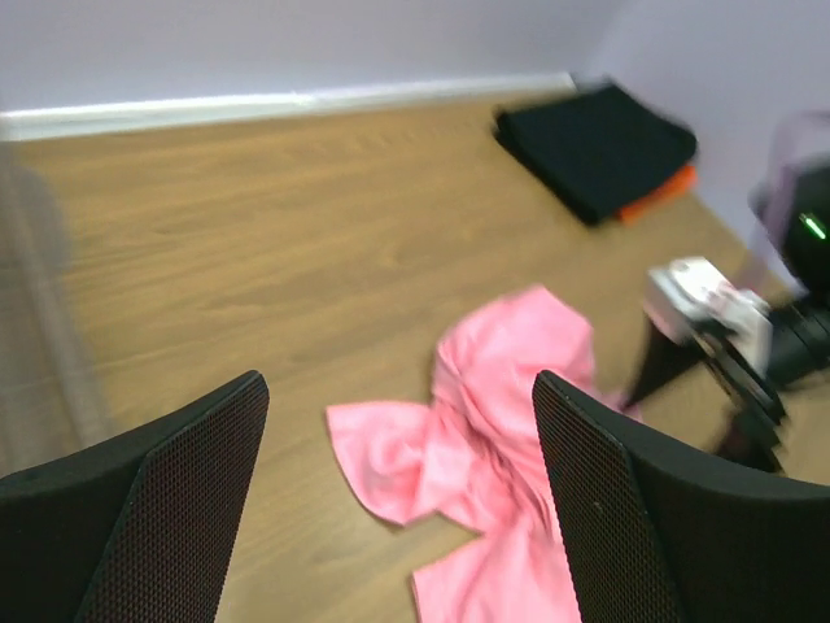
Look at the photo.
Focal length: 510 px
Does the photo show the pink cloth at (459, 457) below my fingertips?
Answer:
yes
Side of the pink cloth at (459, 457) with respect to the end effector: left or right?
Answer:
right
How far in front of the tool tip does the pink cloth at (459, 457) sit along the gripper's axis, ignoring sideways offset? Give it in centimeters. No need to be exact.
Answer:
8
